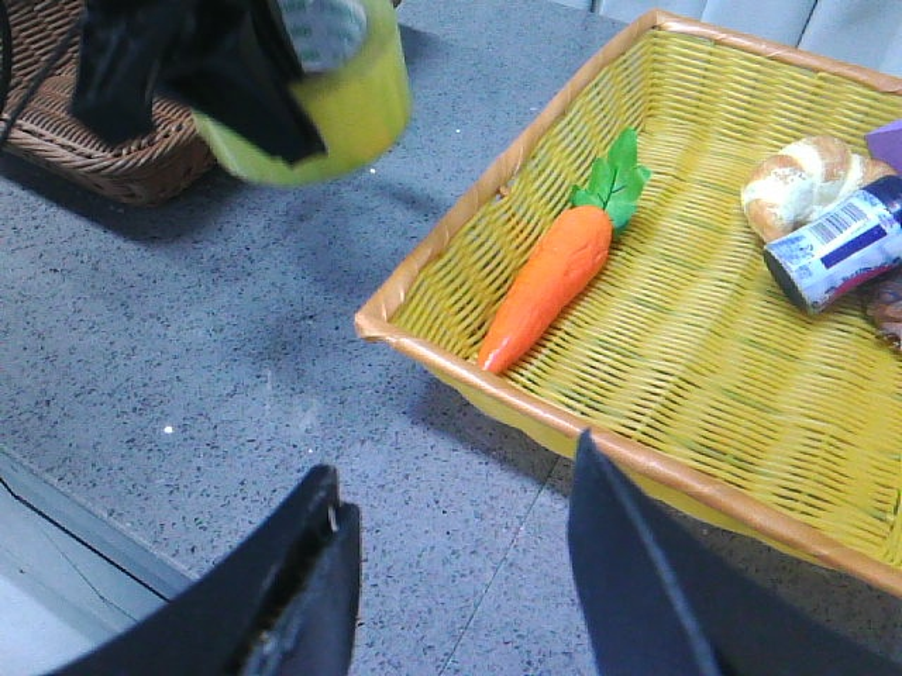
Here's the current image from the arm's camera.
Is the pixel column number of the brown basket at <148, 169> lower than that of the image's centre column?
yes
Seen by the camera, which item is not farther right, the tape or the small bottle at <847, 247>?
the tape
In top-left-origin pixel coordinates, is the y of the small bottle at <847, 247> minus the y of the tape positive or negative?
positive
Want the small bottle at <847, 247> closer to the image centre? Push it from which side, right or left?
right
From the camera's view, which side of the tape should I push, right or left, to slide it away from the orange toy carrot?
right
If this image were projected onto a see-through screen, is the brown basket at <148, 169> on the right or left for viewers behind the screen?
right
